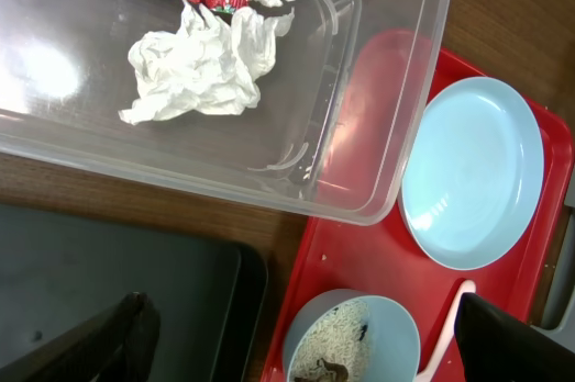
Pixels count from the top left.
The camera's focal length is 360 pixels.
Starting from the current fingertip position, how should the arm move in the gripper frame to reach the white tissue at x=200, y=65? Roughly is fine.
6 centimetres left, 4 centimetres up and 15 centimetres forward
Starting from the current fingertip position, how should the arm move in the gripper frame to reach the white spoon at x=434, y=361? Roughly is fine.
13 centimetres right, 25 centimetres down and 18 centimetres forward
In order to align with the bowl at x=474, y=172, should the arm translate left or right?
right
